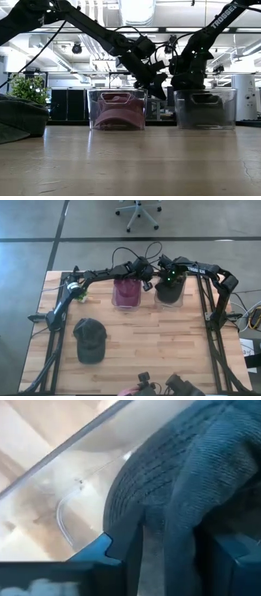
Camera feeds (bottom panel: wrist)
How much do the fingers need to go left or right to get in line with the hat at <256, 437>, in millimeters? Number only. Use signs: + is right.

31

